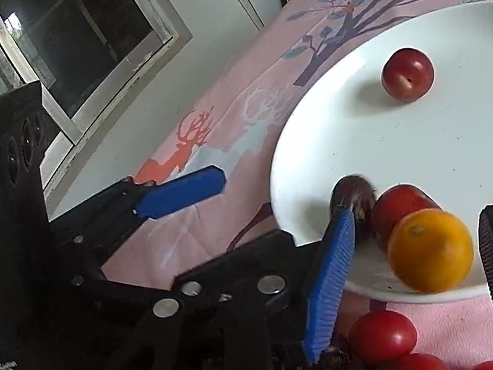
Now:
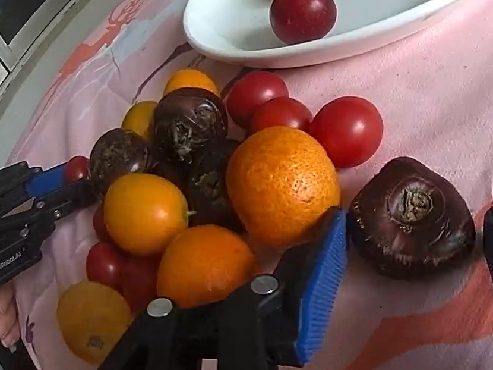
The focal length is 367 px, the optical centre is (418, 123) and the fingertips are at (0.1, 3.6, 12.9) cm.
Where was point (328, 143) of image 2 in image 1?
out of view
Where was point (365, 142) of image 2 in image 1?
out of view
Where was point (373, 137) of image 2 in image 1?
out of view
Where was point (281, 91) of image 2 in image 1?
[411, 336]
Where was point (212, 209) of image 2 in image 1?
out of view
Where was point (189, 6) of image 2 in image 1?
[274, 171]
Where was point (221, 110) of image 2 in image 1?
[347, 350]
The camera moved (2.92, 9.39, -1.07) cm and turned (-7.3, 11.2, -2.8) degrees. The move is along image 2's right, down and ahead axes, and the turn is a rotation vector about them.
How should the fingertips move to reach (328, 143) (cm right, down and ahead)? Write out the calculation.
Match in image 1: out of view, so can't triangulate
Depth by eye: about 14.3 cm
Right of the camera = (x - centre x) * depth / focal length = (328 - 418) * 14.3 / 367 = -3.5 cm
Down from the camera = (y - centre y) * depth / focal length = (143 - 123) * 14.3 / 367 = 0.8 cm
From the fingertips = (right, down, depth) - fingertips = (-3.5, 0.8, 14.3) - (0.1, 3.6, 12.9) = (-3.6, -2.8, 1.4) cm
Between the fingers? no
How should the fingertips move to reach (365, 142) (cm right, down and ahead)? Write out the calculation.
Match in image 1: out of view, so can't triangulate
Depth by eye: about 14.6 cm
Right of the camera = (x - centre x) * depth / focal length = (365 - 418) * 14.6 / 367 = -2.1 cm
Down from the camera = (y - centre y) * depth / focal length = (142 - 123) * 14.6 / 367 = 0.8 cm
From the fingertips = (right, down, depth) - fingertips = (-2.1, 0.8, 14.6) - (0.1, 3.6, 12.9) = (-2.2, -2.8, 1.7) cm
Between the fingers? no
